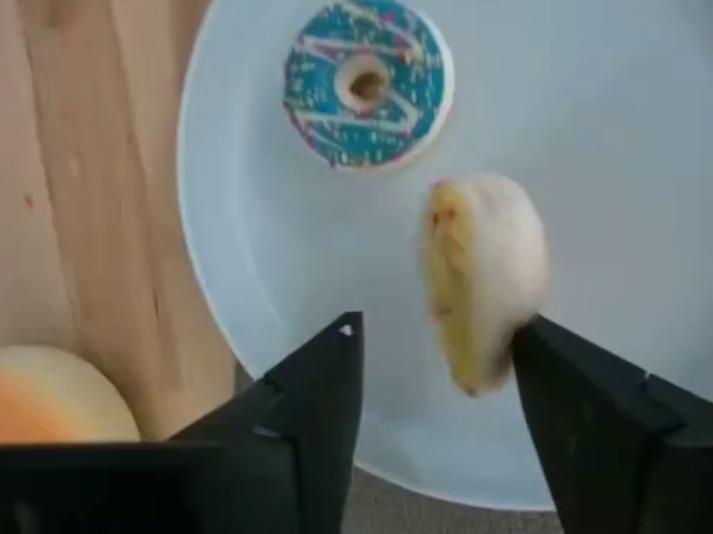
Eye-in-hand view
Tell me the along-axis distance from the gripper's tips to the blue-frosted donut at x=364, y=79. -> roughly 4.8 centimetres
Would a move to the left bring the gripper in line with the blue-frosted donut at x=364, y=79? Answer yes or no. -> yes
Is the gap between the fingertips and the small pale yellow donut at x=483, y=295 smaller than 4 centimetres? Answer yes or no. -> yes
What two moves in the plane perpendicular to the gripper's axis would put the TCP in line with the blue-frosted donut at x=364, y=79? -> left 2.0 centimetres; up 5.3 centimetres
